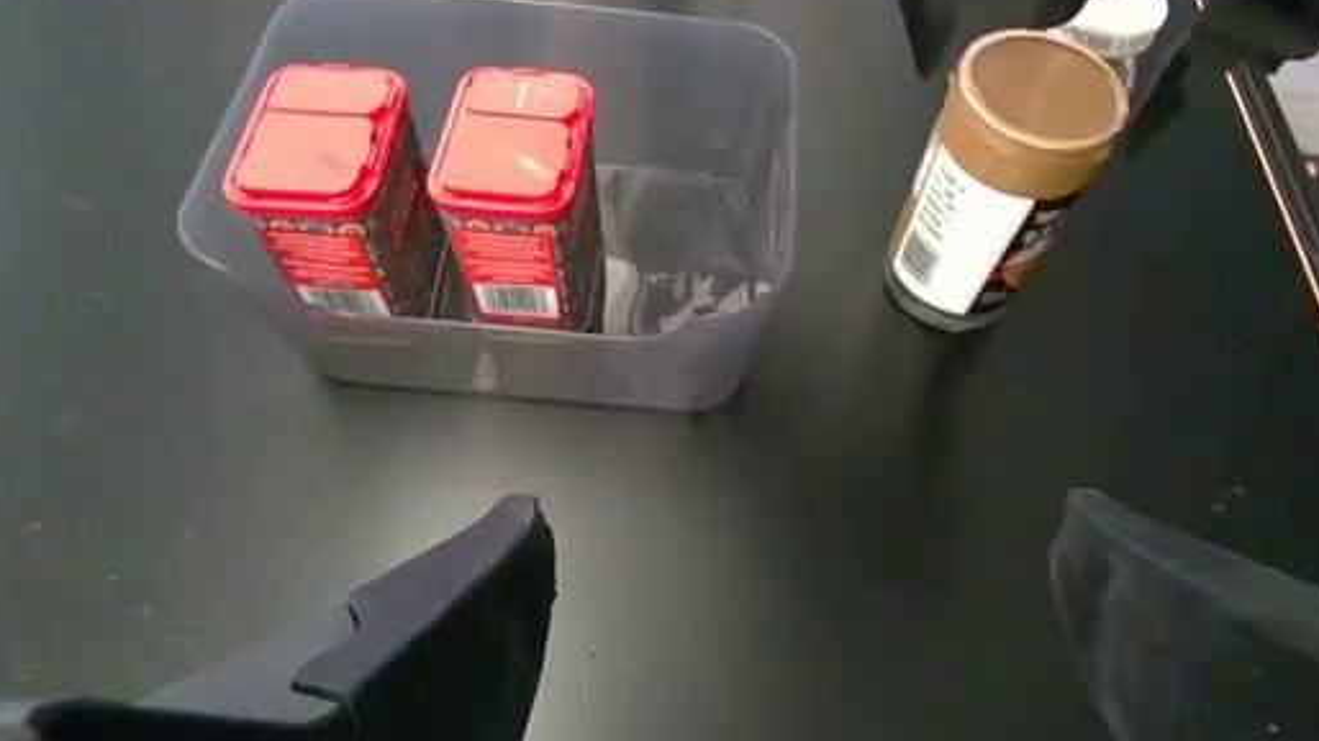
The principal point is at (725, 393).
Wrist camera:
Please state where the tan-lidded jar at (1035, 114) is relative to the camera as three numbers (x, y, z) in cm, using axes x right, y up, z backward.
10.6, 9.6, -28.4
